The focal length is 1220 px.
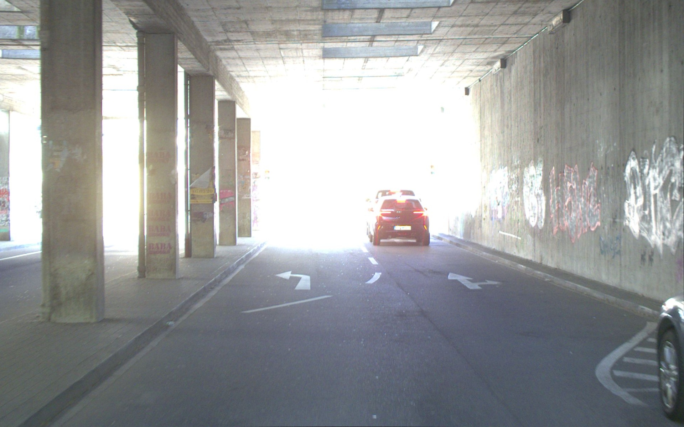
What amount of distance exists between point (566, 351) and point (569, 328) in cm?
210

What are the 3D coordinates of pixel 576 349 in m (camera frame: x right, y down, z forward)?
(2.37, 1.40, 12.22)

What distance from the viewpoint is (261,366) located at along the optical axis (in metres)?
10.8

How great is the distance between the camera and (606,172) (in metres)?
20.9

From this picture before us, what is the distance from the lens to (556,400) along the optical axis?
9168 mm

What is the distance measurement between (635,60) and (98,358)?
11.2m

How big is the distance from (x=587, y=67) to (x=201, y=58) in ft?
24.3

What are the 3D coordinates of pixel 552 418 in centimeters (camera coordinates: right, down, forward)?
(146, 143, 839)

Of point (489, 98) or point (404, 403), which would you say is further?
point (489, 98)

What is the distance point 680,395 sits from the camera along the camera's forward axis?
320 inches

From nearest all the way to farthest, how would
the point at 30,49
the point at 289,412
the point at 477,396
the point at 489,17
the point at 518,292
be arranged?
the point at 289,412 → the point at 477,396 → the point at 518,292 → the point at 489,17 → the point at 30,49

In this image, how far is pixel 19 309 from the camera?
1609 cm

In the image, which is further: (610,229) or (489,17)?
(489,17)

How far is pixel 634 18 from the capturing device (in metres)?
18.8

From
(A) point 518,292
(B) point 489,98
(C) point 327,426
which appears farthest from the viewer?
(B) point 489,98

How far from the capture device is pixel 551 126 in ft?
85.3

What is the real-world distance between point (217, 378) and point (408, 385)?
1.58 m

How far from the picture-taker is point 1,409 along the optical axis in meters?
7.93

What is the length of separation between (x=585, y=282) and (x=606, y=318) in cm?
549

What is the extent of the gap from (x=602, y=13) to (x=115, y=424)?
49.5 ft

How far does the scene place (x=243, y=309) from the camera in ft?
53.2

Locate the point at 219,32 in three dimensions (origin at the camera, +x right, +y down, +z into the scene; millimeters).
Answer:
(-2426, -3553, 24719)

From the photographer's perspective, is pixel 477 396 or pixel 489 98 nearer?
pixel 477 396
